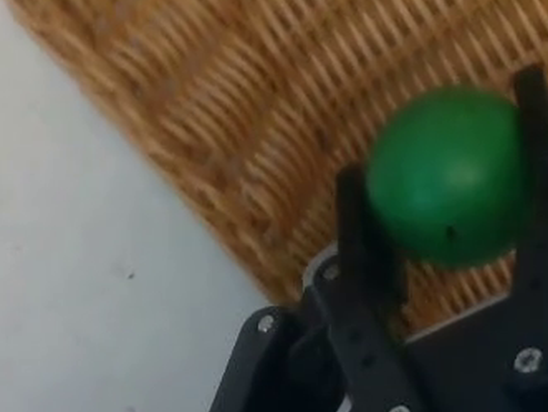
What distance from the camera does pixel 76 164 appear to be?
0.372m

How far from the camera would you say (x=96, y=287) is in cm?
39.6

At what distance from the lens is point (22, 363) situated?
1.367ft

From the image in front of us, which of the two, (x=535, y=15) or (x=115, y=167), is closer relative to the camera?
(x=535, y=15)

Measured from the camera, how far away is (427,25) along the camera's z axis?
0.324 m

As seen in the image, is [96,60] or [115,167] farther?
[115,167]

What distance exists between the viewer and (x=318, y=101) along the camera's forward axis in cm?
33.7

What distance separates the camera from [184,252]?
385mm

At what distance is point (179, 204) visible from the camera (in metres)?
0.376

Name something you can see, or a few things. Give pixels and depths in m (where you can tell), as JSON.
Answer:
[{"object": "brown wicker basket", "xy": [297, 32], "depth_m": 0.329}, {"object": "green ball", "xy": [449, 191]}]

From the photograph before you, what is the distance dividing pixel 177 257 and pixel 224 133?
88mm

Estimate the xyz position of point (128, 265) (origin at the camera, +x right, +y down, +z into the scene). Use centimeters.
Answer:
(-5.6, 2.3, 39.1)

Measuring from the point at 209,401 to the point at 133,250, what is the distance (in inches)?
3.00

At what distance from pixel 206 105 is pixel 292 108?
0.035m

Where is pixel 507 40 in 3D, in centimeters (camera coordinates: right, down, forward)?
(7.4, -5.3, 32.4)

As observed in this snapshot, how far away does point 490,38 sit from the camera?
324 millimetres

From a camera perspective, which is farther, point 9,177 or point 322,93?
point 9,177

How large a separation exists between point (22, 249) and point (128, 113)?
4.64 inches
